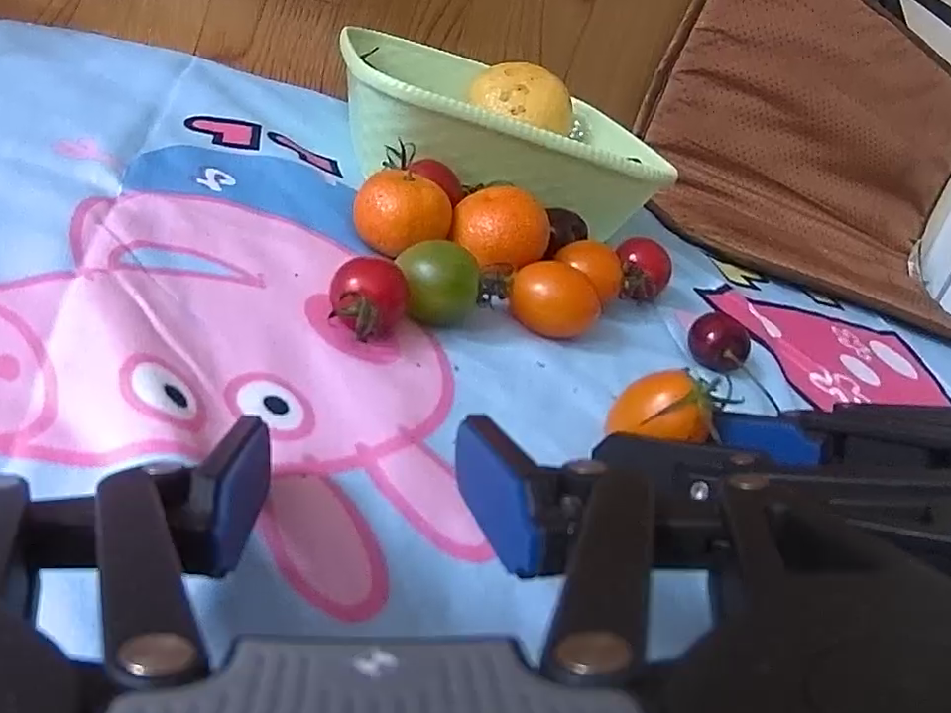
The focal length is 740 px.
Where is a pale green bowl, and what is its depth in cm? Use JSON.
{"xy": [408, 91], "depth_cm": 30.4}
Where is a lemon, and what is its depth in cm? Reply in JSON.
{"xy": [524, 91], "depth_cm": 42.0}
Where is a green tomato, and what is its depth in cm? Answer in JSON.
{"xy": [441, 271], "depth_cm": 24.2}
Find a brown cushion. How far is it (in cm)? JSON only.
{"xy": [815, 132], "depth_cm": 54.1}
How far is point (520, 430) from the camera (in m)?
0.22
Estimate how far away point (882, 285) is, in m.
0.52
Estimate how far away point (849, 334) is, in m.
0.39
